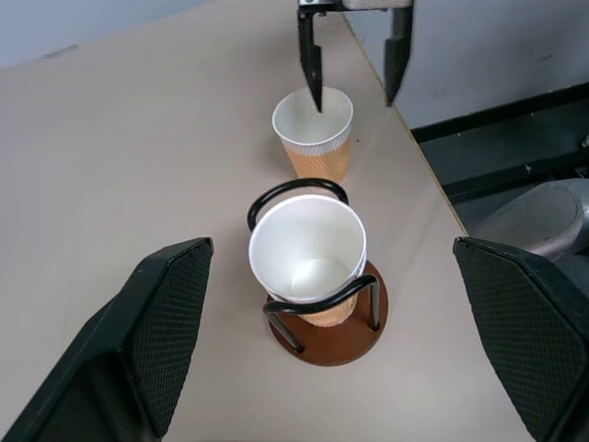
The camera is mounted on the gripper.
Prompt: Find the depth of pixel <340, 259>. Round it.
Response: The depth is 29 cm.

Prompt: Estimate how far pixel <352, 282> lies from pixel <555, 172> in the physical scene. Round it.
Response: They're about 108 cm apart.

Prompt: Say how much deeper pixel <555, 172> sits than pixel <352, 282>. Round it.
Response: Around 80 cm deeper.

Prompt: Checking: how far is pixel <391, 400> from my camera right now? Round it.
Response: Around 27 cm.

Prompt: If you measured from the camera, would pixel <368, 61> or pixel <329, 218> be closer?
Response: Pixel <329, 218>, it seems.

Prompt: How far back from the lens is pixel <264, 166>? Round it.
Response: 41 cm.

